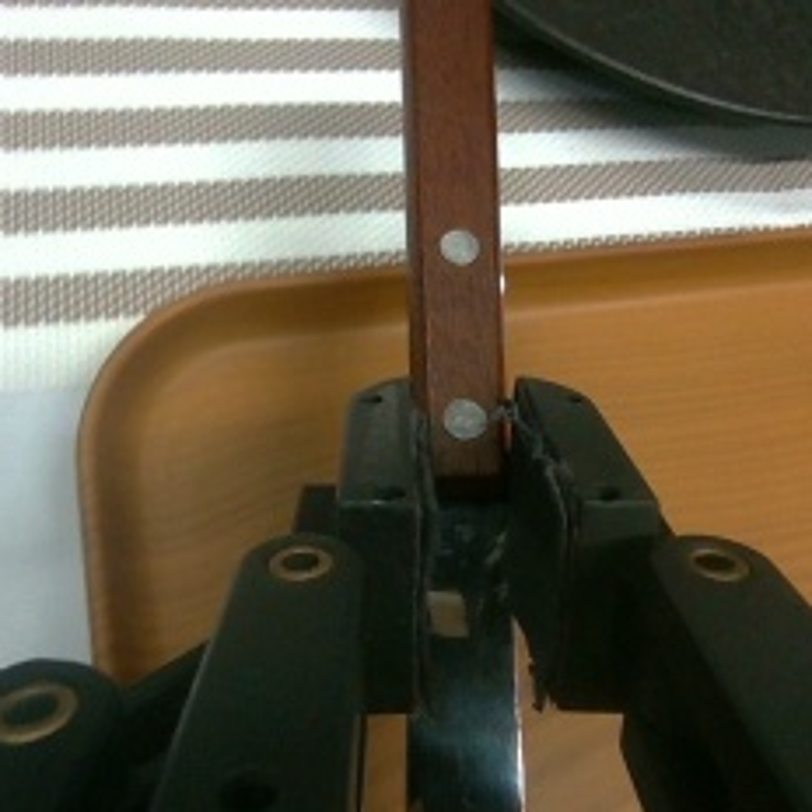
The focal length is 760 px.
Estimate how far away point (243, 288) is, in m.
0.146
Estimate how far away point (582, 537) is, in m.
0.074
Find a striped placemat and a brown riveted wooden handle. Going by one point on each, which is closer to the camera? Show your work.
Striped placemat: pixel (99, 155), depth: about 17.0 cm
Brown riveted wooden handle: pixel (449, 327), depth: about 9.6 cm
Compare the depths: 9.6 < 17.0
Answer: brown riveted wooden handle
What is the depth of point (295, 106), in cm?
18.5
